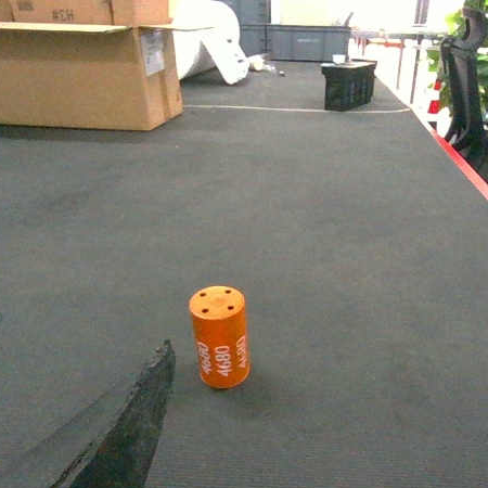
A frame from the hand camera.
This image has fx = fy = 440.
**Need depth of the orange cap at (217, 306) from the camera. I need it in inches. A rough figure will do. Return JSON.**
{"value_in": 14}

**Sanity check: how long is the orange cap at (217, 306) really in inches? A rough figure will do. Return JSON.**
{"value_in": 4}

